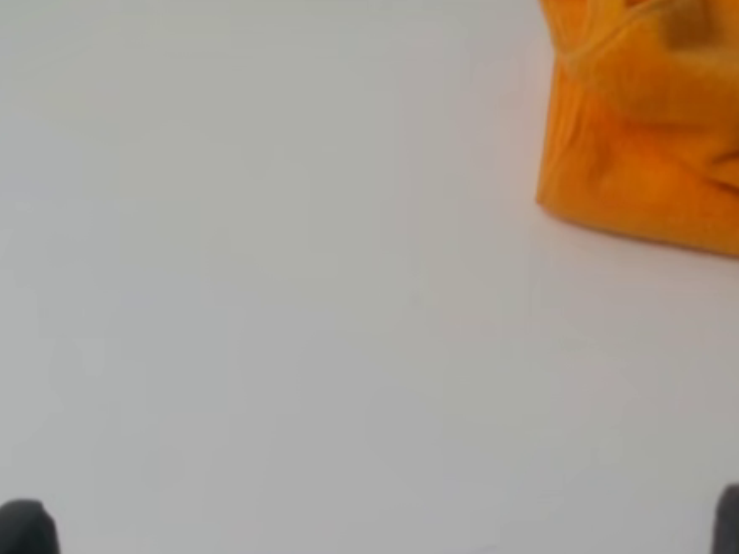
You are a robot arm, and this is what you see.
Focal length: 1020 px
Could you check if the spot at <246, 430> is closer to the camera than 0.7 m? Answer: Yes.
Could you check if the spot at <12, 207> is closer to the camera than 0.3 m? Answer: No.
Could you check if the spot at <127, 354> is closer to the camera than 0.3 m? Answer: No.
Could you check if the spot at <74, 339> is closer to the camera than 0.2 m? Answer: No.
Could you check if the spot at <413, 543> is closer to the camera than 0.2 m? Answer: No.
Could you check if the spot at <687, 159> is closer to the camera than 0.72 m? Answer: Yes.
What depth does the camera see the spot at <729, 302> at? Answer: 0.457 m.
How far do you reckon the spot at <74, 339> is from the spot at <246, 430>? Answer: 0.095 m.
